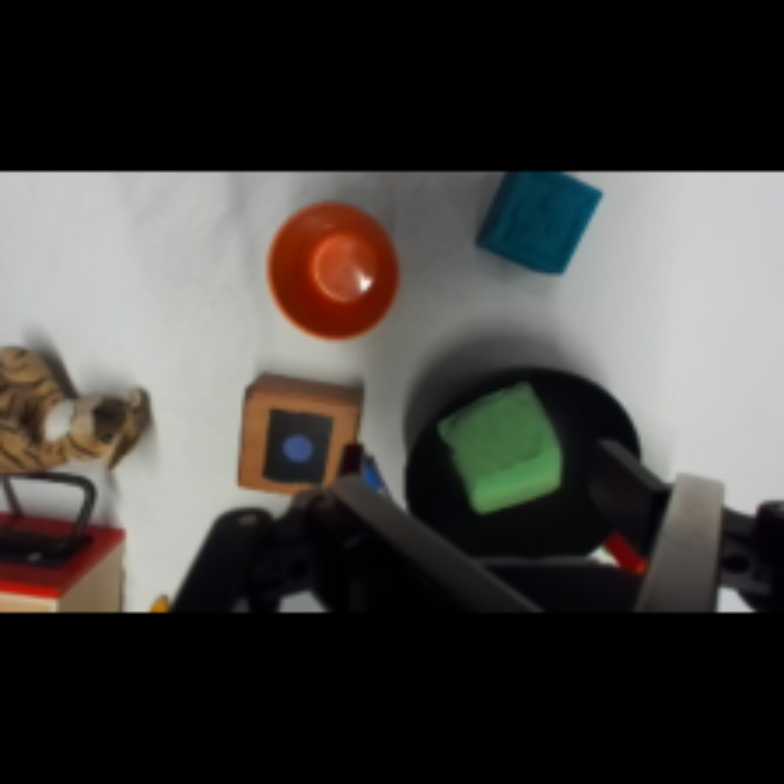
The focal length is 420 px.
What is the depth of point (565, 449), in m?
0.360
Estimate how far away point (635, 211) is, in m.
0.317
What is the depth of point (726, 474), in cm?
38.2
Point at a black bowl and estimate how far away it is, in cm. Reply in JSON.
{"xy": [596, 411], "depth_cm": 31.7}
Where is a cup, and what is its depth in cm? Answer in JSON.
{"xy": [334, 271], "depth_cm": 32.4}
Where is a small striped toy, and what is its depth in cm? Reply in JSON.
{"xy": [61, 418], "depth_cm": 30.4}
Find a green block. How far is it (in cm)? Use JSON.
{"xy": [502, 449], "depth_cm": 33.1}
